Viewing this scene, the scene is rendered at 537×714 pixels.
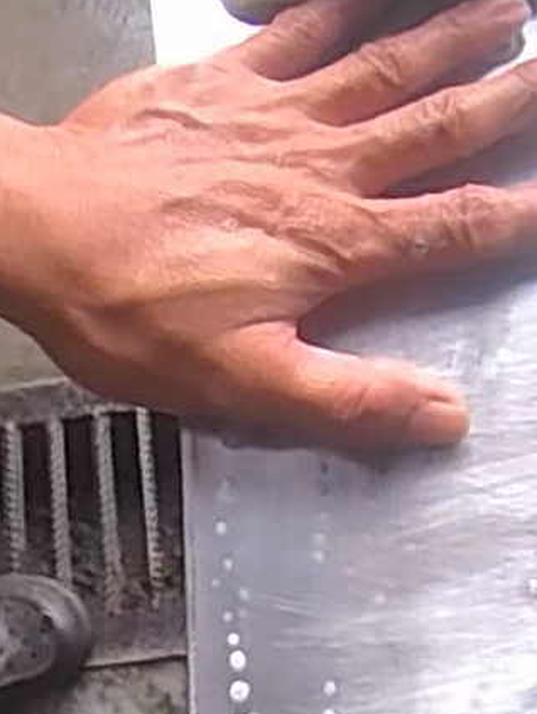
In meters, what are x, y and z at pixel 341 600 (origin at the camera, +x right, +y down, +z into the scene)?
(0.019, 0.062, 0.309)

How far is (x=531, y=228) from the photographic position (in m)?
0.323

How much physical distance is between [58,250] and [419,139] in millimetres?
106

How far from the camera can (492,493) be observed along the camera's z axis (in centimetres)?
31.2

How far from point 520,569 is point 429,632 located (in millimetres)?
28

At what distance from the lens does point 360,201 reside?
1.050 ft

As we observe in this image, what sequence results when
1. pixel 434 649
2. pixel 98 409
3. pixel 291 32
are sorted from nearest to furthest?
pixel 434 649
pixel 291 32
pixel 98 409

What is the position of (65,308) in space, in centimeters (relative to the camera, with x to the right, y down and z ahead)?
(-5.3, -1.3, 30.5)

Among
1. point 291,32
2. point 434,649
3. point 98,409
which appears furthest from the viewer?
point 98,409

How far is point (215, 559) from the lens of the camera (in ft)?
1.038

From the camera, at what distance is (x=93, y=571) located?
1327 mm

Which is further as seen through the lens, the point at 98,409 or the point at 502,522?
the point at 98,409

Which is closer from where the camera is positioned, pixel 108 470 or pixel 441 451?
pixel 441 451

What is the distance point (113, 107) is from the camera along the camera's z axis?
33.4 centimetres

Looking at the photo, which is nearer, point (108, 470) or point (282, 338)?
point (282, 338)

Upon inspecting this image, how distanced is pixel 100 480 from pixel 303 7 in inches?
39.40

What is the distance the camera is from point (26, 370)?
4.276 feet

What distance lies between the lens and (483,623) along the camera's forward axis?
0.992 ft

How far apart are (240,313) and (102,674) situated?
0.973 m

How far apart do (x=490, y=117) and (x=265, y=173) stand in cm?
6.8

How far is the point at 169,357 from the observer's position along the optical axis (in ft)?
0.996

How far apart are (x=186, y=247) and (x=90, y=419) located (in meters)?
0.999

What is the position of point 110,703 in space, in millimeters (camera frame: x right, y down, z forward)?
(-155, 339, 1201)
